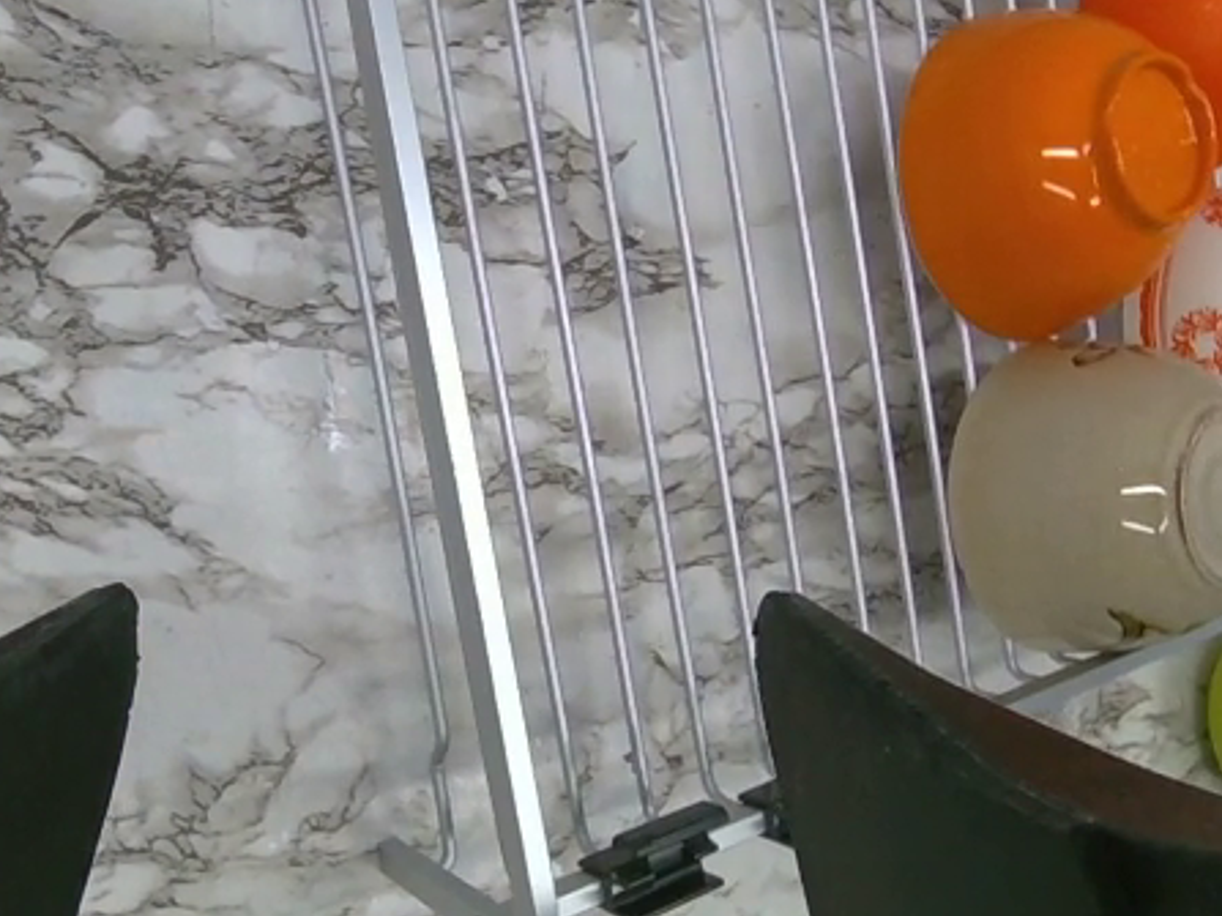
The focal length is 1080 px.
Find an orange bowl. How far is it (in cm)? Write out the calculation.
Location: (1059, 138)
Edge pixels: (917, 80), (1163, 253)
Span in the image = sqrt((1163 - 917)^2 + (253 - 80)^2) = 301 px
Real span: about 9.9 cm
Depth = focal length * real span / span in the image = 1080 * 9.9 / 301 = 35.5 cm
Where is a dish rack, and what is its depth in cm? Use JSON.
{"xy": [682, 9], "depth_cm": 38.2}
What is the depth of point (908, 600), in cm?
42.6
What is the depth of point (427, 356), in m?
0.229
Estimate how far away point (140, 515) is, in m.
0.294
